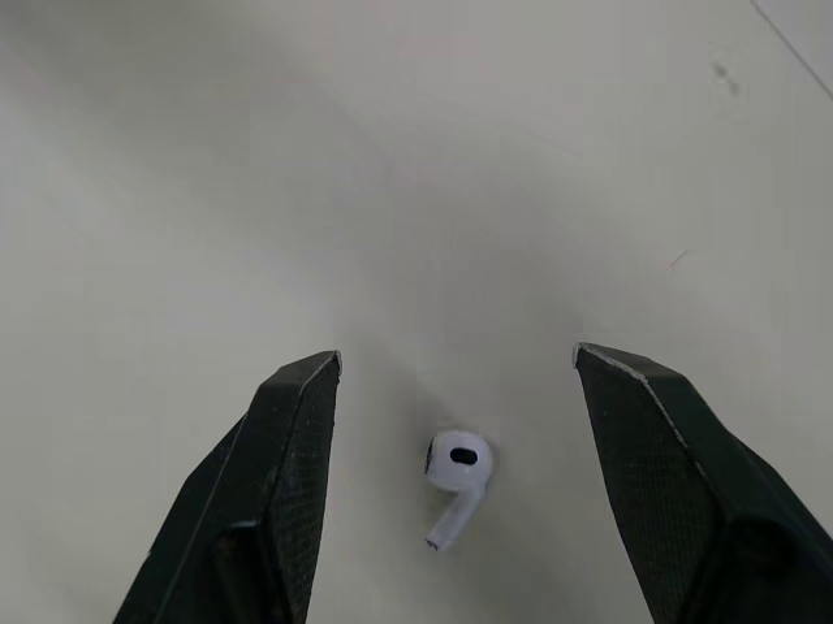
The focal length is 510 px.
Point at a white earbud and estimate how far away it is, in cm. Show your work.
Location: (458, 462)
Endpoints: (442, 550), (465, 432)
Size in pixels = √((465 − 442)² + (550 − 432)²) = 120 px
Physical size ≈ 2.9 cm
Depth = focal length × physical size ÷ size in pixels = 510 × 2.9 ÷ 120 = 12.3 cm
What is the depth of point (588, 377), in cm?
9.8
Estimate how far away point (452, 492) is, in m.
0.127
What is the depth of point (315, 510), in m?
0.077
